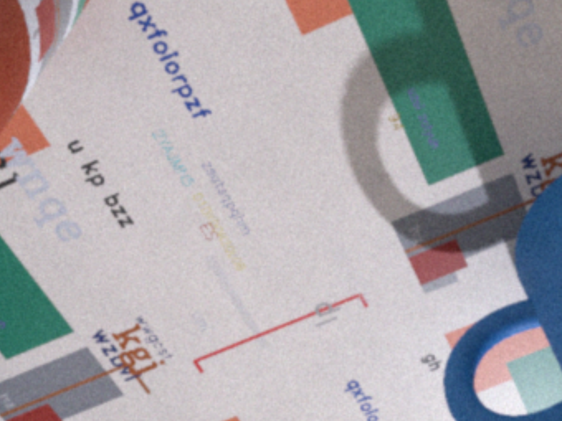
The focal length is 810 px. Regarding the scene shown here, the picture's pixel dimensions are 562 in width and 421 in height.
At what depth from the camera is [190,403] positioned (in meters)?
0.310

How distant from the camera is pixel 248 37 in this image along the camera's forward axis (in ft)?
0.781

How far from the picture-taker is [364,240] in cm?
27.5

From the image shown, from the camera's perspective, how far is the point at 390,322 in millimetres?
294

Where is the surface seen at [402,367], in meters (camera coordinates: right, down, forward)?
(0.046, 0.059, 0.305)

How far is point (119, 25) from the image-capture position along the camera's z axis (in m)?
0.236

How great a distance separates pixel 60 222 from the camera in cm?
26.9

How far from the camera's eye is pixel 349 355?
0.301 m

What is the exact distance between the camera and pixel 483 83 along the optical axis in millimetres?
247

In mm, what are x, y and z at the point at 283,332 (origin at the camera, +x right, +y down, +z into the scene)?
(1, 44, 295)

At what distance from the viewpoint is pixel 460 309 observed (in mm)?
292
